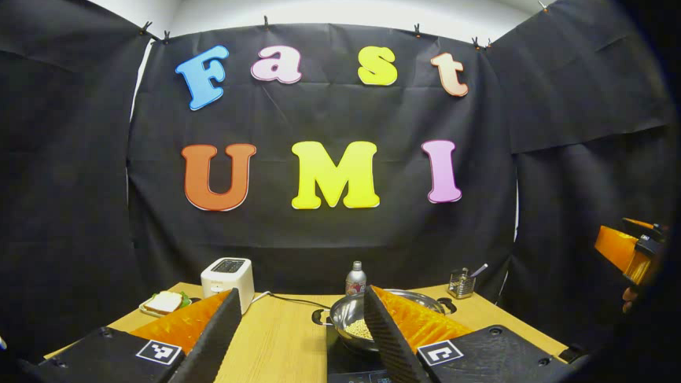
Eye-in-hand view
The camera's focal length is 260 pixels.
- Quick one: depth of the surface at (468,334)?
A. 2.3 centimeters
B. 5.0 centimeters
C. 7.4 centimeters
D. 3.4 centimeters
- C. 7.4 centimeters
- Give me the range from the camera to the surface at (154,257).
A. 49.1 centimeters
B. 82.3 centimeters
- B. 82.3 centimeters
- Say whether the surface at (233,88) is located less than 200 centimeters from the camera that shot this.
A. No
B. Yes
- B. Yes
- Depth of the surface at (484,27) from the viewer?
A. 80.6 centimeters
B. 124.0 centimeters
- B. 124.0 centimeters
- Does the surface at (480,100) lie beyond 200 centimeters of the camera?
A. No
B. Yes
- A. No
